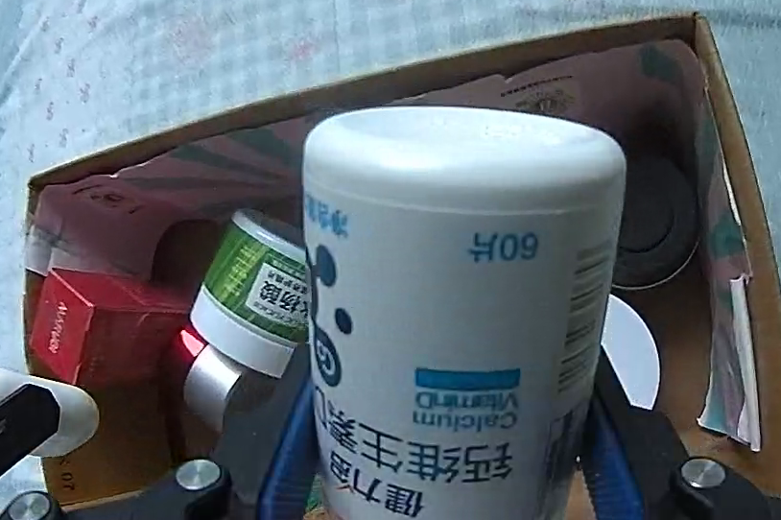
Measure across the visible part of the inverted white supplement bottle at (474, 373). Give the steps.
Physical size ≈ 4.4 cm
Opposite edges: (311, 373), (594, 373)
Size in pixels = 594 − 311 = 283 px
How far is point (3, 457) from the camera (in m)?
0.130
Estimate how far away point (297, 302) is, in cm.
23.0
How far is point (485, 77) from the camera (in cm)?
18.8
